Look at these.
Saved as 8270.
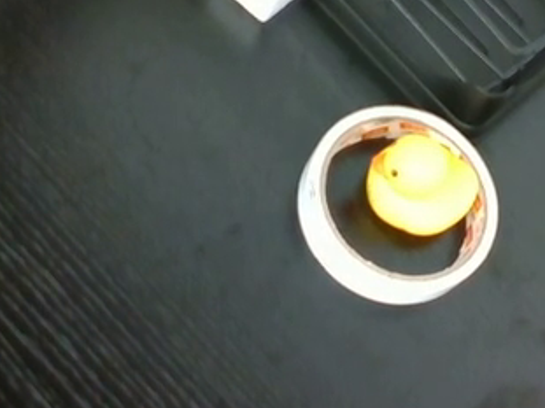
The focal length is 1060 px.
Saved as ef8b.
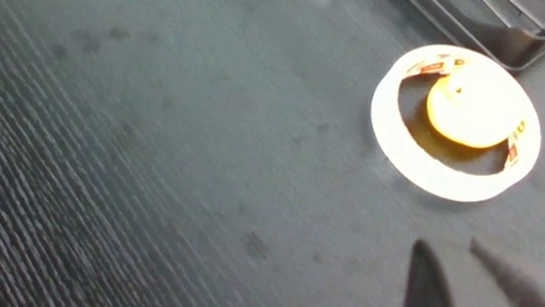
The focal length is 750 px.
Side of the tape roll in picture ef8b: right.
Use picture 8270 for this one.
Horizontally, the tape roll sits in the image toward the right.
